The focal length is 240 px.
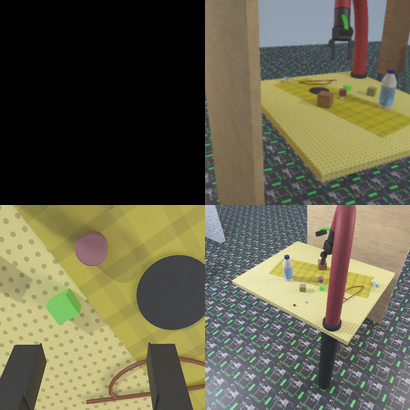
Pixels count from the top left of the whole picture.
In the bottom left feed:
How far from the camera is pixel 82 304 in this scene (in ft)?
0.953

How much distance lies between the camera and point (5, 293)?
0.289 meters

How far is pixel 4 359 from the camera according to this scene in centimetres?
32.6

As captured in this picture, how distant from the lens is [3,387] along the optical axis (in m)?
0.113

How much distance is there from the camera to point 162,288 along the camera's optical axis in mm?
273

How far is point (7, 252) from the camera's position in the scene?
27.0cm

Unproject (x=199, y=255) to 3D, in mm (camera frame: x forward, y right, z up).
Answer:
(261, 109, 58)

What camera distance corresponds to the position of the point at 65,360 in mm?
324

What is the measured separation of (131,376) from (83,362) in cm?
7.1

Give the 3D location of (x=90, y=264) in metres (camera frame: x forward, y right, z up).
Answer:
(0.241, -0.012, 0.044)

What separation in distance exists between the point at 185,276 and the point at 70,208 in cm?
14.6

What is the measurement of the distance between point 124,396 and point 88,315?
0.133 metres

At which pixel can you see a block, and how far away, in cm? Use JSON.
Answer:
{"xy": [63, 306], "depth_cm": 26.4}

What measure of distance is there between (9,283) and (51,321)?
2.62 inches

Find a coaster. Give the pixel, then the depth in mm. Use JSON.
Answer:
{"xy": [175, 292], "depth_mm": 275}

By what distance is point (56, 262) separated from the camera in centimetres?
27.2

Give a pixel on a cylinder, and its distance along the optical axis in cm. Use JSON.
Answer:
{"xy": [92, 248], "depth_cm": 23.5}
